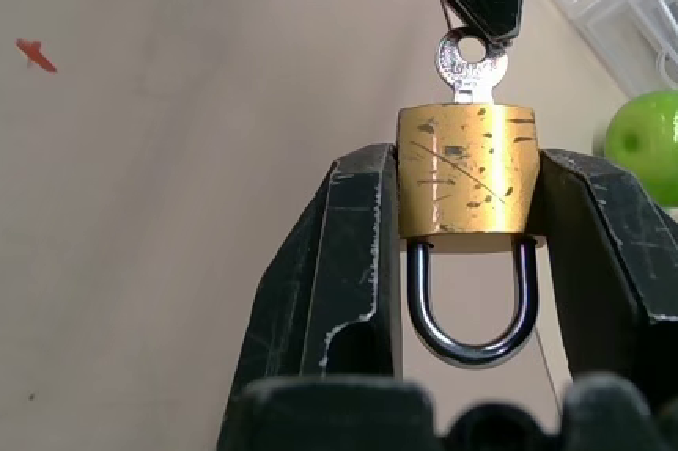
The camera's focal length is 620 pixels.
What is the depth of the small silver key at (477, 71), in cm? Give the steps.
Actual size ≈ 1.2 cm
Edges: (438, 55), (499, 81)
Apparent size = √((499 - 438)² + (81 - 55)²) = 66 px
Depth = focal length × actual size / apparent size = 620 × 1.2 / 66 = 11.3 cm
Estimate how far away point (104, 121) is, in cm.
21.9
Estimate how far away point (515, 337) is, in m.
0.098
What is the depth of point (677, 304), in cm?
6.3
